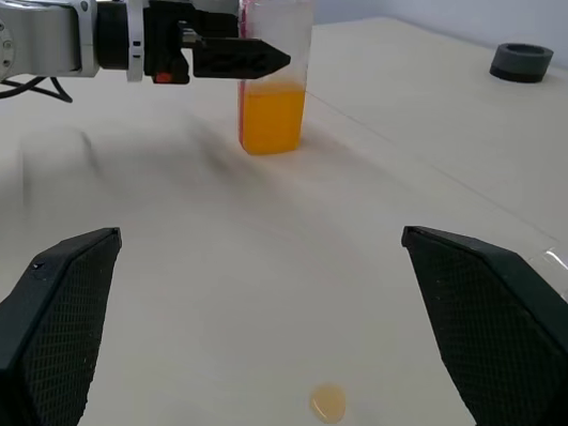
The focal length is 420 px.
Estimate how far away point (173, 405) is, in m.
0.195
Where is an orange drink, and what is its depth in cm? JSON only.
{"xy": [274, 121], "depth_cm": 37.8}
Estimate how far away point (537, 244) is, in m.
0.284
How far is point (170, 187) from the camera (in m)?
0.346
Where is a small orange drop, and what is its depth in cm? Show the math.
Location: (327, 404)
Endpoints: (327, 383), (327, 423)
Size in the image = 423 - 383 = 40 px
Real size ~ 1.8 cm
Depth = focal length * real size / size in the image = 420 * 1.8 / 40 = 18.9 cm
